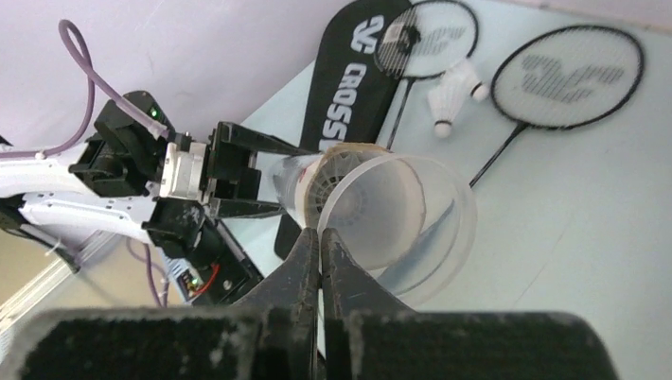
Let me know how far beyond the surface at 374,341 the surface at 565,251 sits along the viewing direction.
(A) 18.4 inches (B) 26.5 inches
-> (A) 18.4 inches
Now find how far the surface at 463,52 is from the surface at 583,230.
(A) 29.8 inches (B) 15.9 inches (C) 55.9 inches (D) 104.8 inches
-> (B) 15.9 inches
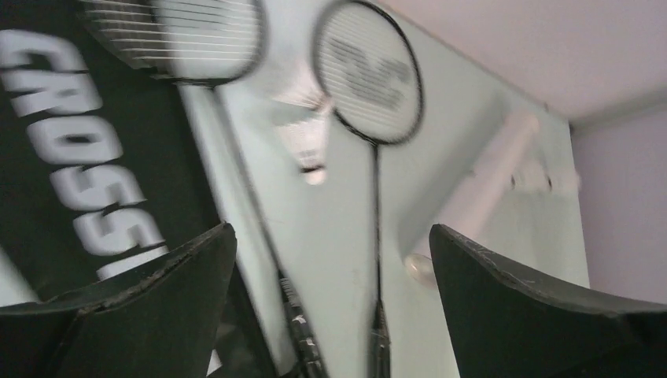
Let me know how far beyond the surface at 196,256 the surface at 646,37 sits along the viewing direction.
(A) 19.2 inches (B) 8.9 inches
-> (A) 19.2 inches
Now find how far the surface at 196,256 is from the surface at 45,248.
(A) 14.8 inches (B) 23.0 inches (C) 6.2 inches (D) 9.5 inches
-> (D) 9.5 inches
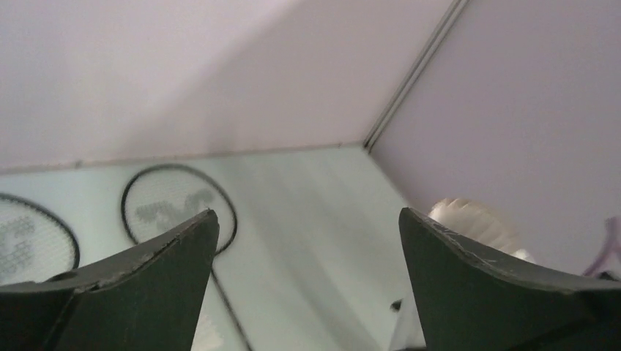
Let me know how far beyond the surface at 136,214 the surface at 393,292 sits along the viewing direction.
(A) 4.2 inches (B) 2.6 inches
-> (A) 4.2 inches
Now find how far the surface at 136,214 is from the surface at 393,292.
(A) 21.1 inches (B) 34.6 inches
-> (A) 21.1 inches
